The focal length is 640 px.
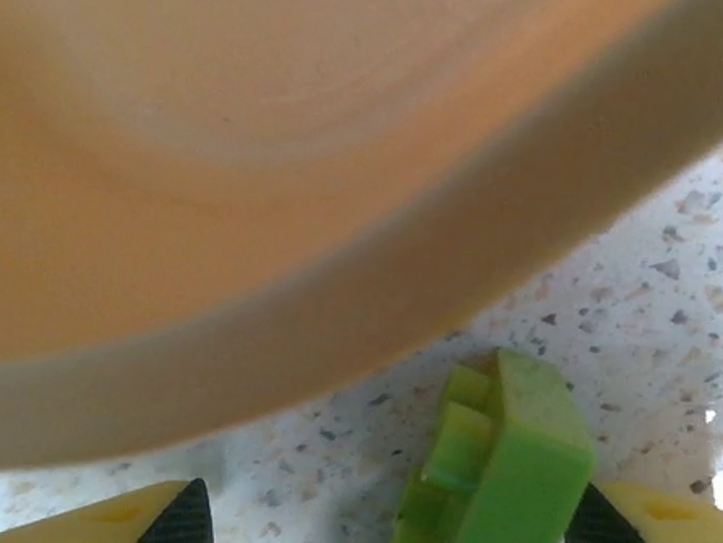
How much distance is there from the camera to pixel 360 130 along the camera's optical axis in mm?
91

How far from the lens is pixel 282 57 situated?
0.09 metres

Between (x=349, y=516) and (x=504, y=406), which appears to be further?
(x=349, y=516)

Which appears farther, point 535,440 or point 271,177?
point 271,177

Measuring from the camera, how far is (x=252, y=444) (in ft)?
0.33

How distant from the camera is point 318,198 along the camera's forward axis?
92mm

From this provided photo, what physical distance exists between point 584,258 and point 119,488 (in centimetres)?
8.3

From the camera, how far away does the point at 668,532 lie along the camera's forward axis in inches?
2.76

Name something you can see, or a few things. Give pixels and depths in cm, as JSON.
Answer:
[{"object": "green lego", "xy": [483, 532], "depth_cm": 7.0}]

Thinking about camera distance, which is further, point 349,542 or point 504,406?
point 349,542

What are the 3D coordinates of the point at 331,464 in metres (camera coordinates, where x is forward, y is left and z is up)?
(0.099, 0.005, -0.030)

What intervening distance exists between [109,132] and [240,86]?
0.072 feet

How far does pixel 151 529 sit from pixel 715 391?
3.04 inches

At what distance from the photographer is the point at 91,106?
0.10m

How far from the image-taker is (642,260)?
87mm

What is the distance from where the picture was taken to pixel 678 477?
0.296 feet

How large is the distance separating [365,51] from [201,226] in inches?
1.34

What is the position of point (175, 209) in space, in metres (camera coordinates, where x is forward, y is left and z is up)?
(0.095, 0.028, 0.009)
